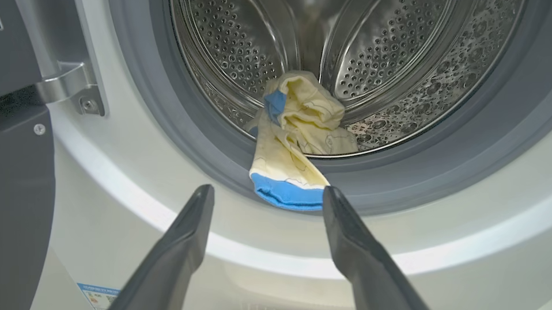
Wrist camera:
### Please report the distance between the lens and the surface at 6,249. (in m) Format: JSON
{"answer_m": 0.169}

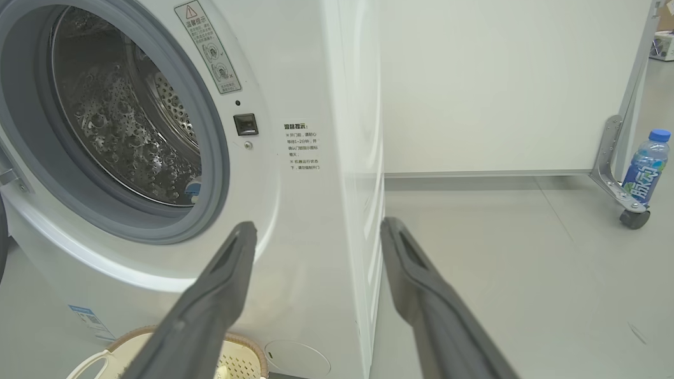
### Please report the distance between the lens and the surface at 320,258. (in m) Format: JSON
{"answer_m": 0.358}

